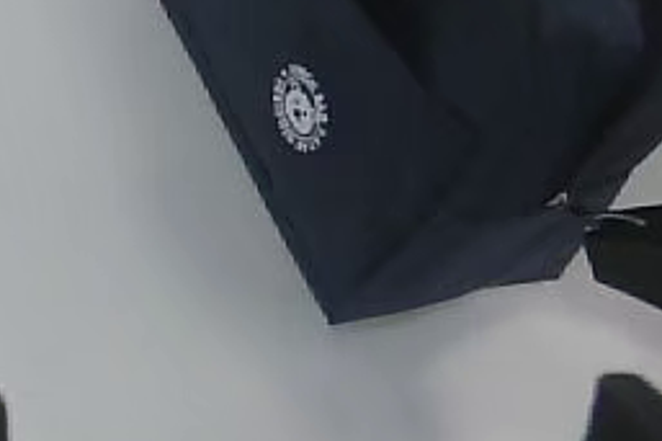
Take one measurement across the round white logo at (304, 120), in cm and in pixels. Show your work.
True span ≈ 3.4 cm
Edges: (286, 67), (314, 150)
Span in pixels = sqrt((314 - 286)^2 + (150 - 67)^2) = 88 px
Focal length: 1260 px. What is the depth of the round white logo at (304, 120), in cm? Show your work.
Distance = focal length * true span / span in pixels = 1260 * 3.4 / 88 = 48.7 cm
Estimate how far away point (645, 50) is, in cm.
40.3
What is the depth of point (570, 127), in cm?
41.7
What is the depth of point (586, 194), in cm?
46.5
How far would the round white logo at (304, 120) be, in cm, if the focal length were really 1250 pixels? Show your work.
Distance = focal length * true span / span in pixels = 1250 * 3.4 / 88 = 48.3 cm
